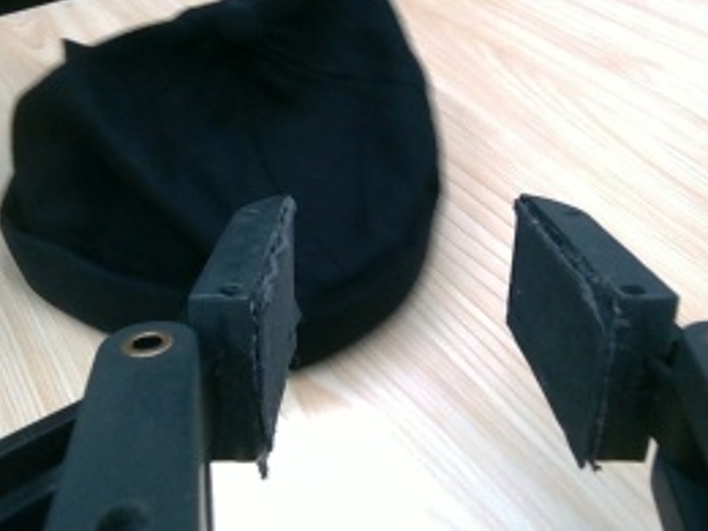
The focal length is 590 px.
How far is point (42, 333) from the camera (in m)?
0.224
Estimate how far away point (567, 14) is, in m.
0.421
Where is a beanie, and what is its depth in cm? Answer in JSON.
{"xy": [230, 134], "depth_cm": 23.4}
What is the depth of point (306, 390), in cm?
20.8
